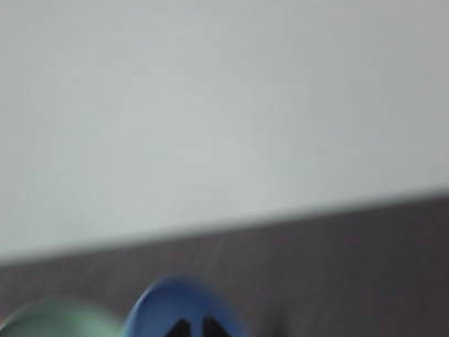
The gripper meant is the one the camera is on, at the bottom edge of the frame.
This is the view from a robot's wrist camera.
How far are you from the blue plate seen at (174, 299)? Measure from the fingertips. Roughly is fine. About 342 millimetres
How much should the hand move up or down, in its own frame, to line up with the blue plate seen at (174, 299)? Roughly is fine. Down 168 millimetres
